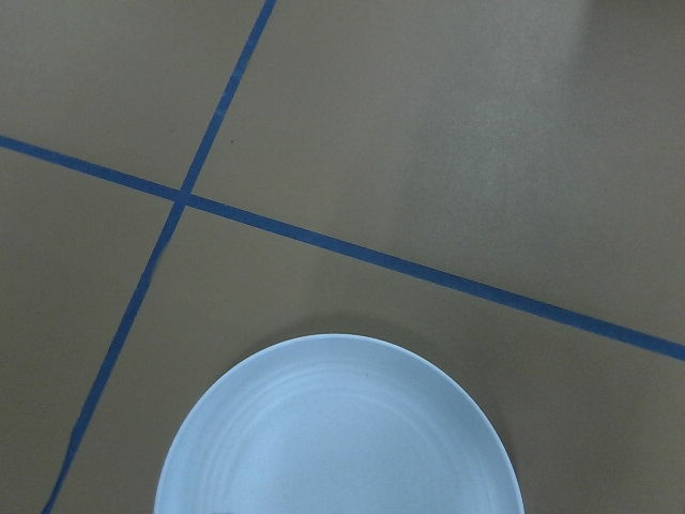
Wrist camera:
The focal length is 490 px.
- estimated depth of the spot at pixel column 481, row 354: 344 mm
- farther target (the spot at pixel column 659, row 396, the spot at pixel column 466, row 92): The spot at pixel column 466, row 92
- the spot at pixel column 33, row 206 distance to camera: 407 mm
